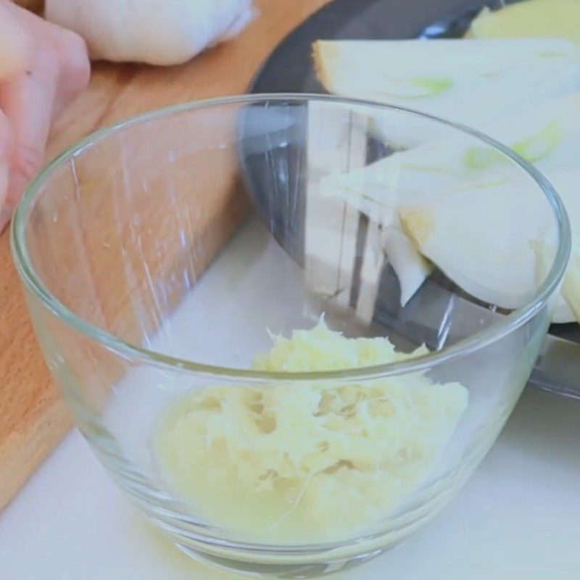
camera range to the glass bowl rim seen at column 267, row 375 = 0.266 metres
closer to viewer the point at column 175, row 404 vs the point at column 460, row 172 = the point at column 175, row 404
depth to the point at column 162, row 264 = 0.374 metres
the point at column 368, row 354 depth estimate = 0.327 metres
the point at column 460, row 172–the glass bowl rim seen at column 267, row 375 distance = 0.121 metres
